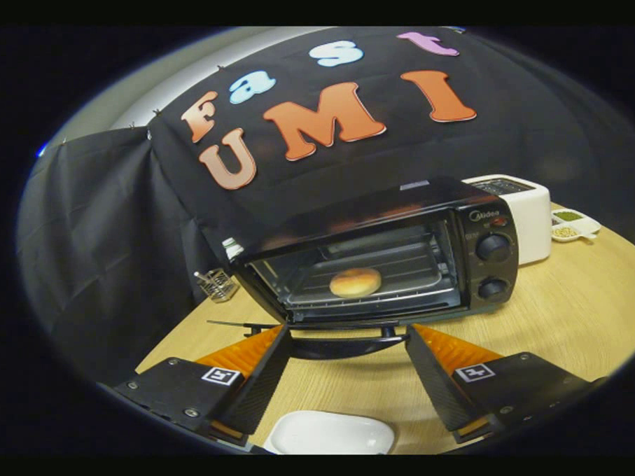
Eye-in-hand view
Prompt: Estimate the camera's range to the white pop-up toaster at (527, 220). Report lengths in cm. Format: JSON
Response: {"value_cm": 23.4}

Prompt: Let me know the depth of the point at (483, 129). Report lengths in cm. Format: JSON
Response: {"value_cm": 53.4}

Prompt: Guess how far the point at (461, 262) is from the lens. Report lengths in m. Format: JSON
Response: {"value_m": 0.201}

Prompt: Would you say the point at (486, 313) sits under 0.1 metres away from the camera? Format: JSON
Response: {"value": false}

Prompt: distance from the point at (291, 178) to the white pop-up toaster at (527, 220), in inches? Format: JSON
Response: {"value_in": 30.9}

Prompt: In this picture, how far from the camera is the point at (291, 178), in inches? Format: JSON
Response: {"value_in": 33.8}

